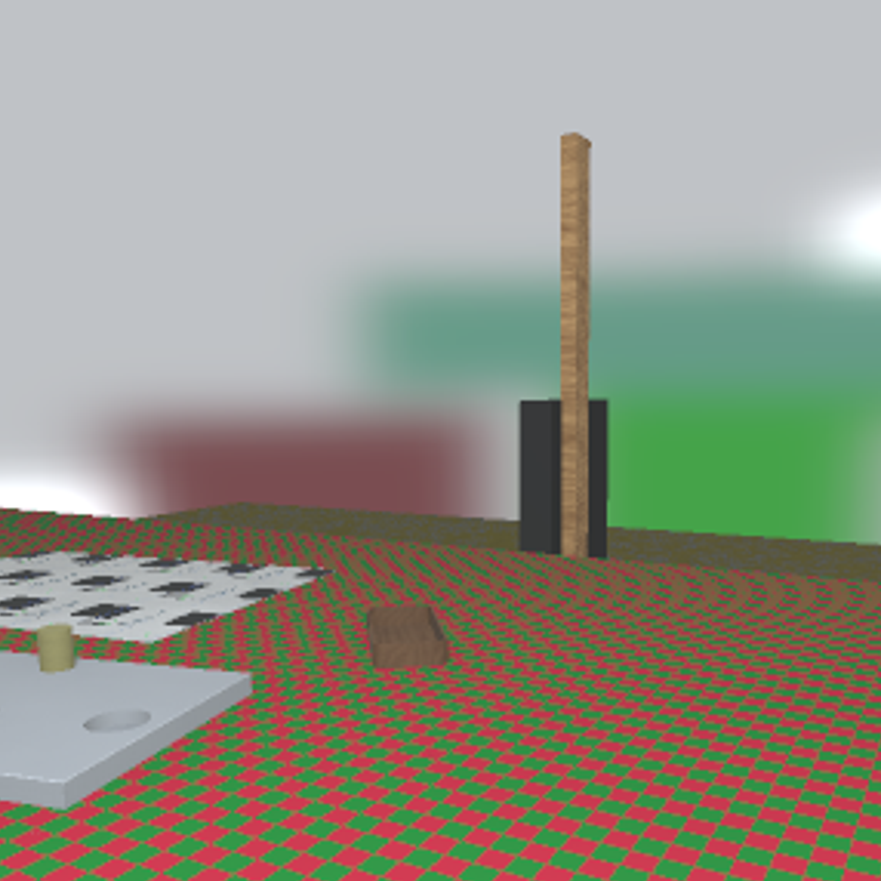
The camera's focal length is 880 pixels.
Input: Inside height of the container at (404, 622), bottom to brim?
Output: 0.4 inches.
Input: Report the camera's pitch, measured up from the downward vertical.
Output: 87 degrees.
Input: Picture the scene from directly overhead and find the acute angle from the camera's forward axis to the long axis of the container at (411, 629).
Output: 7 degrees.
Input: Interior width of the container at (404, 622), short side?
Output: 1.4 inches.
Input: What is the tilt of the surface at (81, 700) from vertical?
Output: 89 degrees.
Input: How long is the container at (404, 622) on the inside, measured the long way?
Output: 3.0 inches.
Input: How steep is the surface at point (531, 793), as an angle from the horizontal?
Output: 0 degrees.
